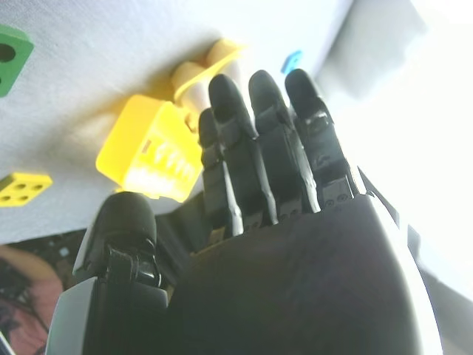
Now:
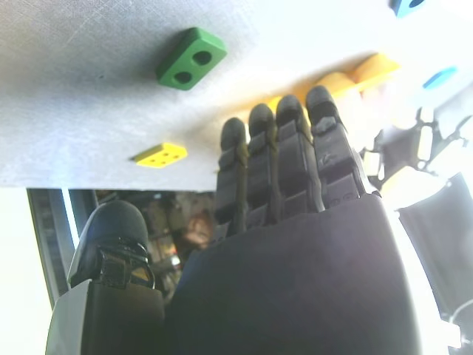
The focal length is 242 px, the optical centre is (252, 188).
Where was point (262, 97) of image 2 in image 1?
[116, 97]
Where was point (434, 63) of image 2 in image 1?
[280, 46]
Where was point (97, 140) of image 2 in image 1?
out of view
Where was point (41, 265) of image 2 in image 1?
out of view
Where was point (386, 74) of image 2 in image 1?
[230, 55]
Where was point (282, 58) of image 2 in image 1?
[115, 48]
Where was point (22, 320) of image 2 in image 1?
out of view
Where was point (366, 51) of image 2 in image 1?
[206, 37]
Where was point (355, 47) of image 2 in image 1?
[192, 33]
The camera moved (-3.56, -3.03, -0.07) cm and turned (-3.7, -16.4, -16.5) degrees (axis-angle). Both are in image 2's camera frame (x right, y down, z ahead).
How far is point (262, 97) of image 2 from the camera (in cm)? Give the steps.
Same point in image 1: (116, 97)
Lens distortion: small
Corrected for the turn = (116, 97) rotated by (3.7, 16.4, 16.5) degrees = (223, 65)
Shift in x = 223 - 262 = -39 px
Pixels from centre = 223 - 252 = -29 px
Depth = (focal length · move right - pixels from centre · move ahead) / shift = (242 · (-3.56) - (-29) · (-0.07)) / (-39) = (-861.52 - 2.03) / (-39) = -863.55 / (-39) = 22.1 cm
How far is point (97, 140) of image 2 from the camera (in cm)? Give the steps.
Same point in image 1: out of view, so can't triangulate
Estimated depth ≈ 20.4 cm
